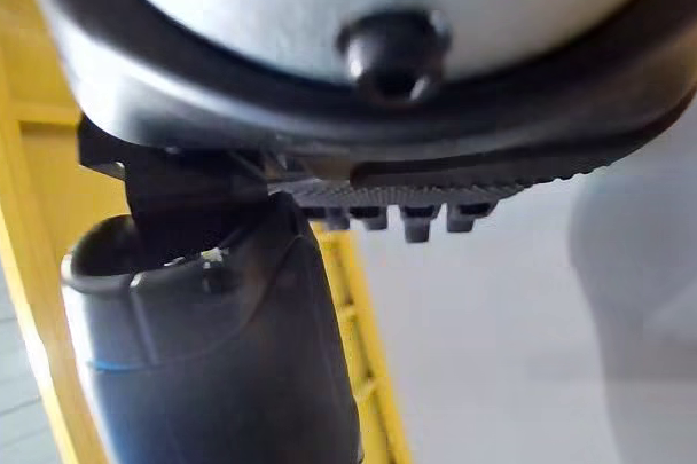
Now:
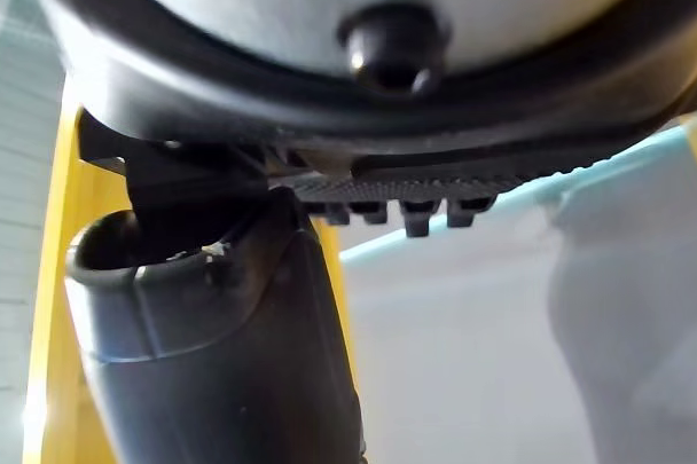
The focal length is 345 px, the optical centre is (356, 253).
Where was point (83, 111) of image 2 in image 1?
on the gripper
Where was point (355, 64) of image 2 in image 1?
moved
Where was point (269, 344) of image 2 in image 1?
on the gripper
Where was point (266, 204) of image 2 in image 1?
on the gripper
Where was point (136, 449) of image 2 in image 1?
moved
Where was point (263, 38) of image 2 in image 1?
moved
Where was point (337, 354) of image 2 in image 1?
on the gripper
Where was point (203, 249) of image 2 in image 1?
on the gripper
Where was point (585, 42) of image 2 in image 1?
on the gripper
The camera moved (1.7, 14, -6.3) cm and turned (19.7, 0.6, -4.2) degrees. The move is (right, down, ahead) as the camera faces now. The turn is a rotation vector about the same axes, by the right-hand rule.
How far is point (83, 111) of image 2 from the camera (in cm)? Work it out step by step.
In image 1: it moves with the camera, so can't triangulate
Estimated depth: about 6.6 cm
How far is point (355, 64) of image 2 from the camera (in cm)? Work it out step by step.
In image 1: it moved, so can't triangulate
Estimated depth: about 4.7 cm
